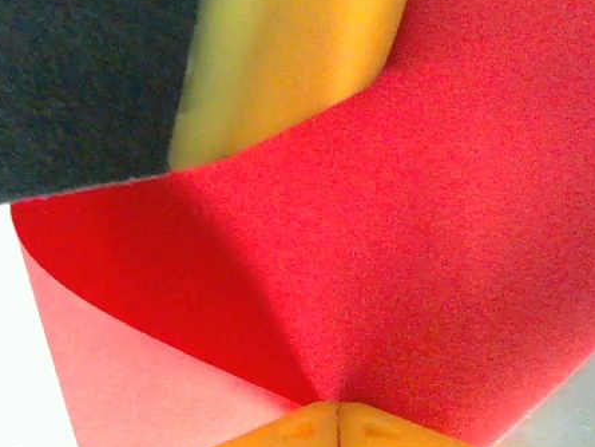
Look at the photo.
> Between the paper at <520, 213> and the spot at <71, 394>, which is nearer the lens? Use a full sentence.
Of the two, the spot at <71, 394> and the paper at <520, 213>, the one nearest the camera is the paper at <520, 213>.
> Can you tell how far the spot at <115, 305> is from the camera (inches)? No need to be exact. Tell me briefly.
The spot at <115, 305> is at a depth of 5 inches.
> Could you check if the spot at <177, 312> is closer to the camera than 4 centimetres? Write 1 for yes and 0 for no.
0
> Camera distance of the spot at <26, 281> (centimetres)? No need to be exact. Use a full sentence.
Relative to the camera, the spot at <26, 281> sits at a depth of 13 centimetres.
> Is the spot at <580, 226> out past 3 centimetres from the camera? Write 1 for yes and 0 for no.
1
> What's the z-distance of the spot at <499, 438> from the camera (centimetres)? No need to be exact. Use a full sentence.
From the lens, the spot at <499, 438> is about 8 centimetres away.
